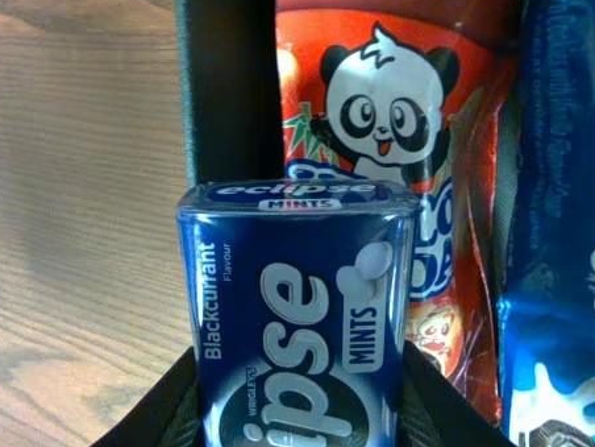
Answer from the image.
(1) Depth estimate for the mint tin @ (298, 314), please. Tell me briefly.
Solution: Along the camera's viewing axis, the mint tin @ (298, 314) is 2.7 inches out.
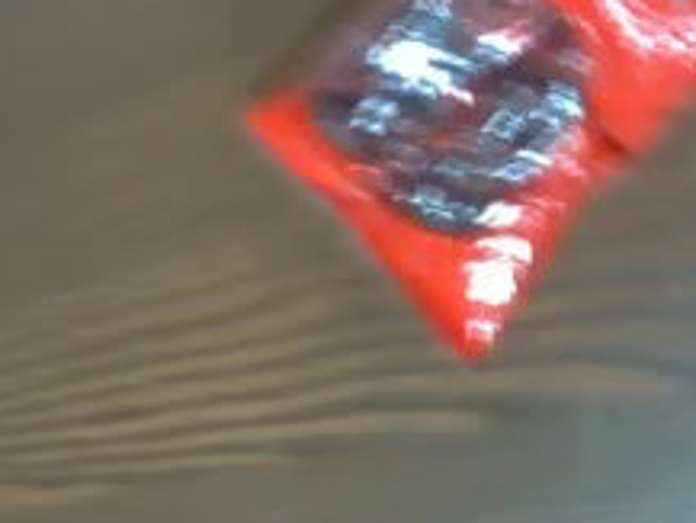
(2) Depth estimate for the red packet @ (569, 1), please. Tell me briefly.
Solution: Along the camera's viewing axis, the red packet @ (569, 1) is 11.1 inches out.
